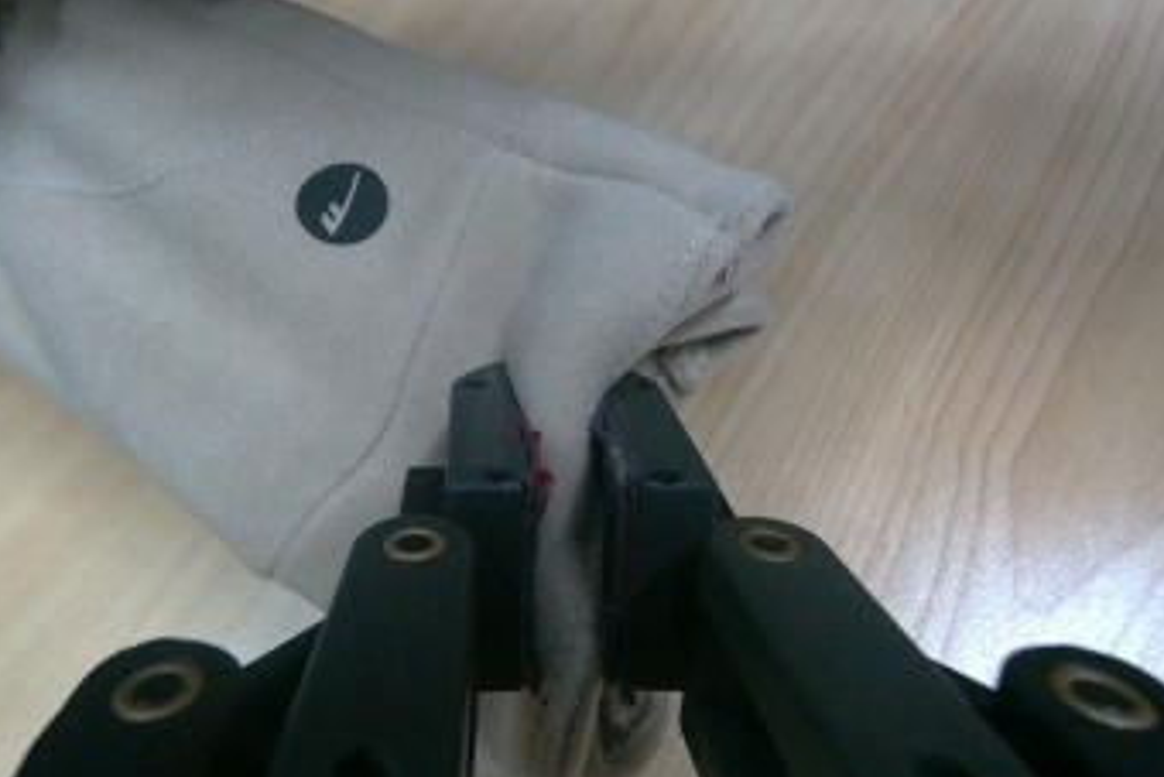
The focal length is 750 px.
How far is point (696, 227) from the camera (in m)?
0.103
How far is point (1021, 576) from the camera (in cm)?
11.6
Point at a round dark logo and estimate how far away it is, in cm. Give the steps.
Pixel: (340, 207)
Endpoints: (313, 234), (376, 171)
Size in pixels = sqrt((376 - 313)**2 + (234 - 171)**2) = 89 px
Physical size ~ 1.7 cm
Depth = focal length * physical size / size in pixels = 750 * 1.7 / 89 = 14.3 cm
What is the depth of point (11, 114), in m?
0.166
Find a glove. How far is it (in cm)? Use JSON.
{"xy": [268, 224], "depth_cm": 13.9}
